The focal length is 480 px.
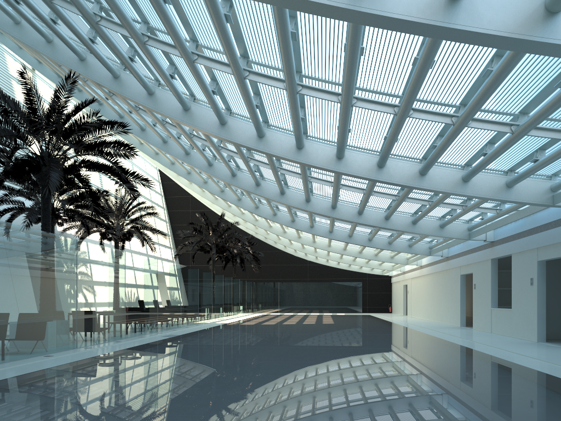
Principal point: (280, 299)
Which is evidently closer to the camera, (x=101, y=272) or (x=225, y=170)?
(x=101, y=272)

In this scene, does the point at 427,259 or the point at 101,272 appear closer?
the point at 101,272

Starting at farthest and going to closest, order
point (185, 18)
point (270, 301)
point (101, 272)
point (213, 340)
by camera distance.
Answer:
point (270, 301), point (213, 340), point (101, 272), point (185, 18)

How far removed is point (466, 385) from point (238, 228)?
1456 inches

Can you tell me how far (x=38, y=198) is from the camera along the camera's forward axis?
60.9 feet

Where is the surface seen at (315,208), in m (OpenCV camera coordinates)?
(1.27, -3.25, 17.12)

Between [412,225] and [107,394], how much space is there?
13215 mm

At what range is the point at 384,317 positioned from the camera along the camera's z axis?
105 feet

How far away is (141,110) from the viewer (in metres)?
14.7

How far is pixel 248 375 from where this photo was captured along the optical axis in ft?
25.4

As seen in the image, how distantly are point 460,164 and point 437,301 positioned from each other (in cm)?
1507

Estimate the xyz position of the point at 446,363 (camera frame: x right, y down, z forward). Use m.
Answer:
(3.23, 1.24, 9.27)

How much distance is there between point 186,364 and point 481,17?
278 inches

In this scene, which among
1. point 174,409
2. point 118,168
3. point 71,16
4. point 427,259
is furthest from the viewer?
point 427,259

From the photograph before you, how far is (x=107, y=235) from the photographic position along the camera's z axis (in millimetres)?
24388

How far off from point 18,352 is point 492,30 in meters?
9.33

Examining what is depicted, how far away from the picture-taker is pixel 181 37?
7.61 m

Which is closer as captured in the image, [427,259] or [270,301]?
[427,259]

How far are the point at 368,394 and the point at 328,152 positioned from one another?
666 centimetres

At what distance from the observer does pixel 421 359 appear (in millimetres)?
9871

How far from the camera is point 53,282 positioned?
10575mm

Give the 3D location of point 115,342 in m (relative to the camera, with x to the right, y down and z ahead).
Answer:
(-4.54, 1.19, 13.12)

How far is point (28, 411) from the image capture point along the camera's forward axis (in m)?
5.28
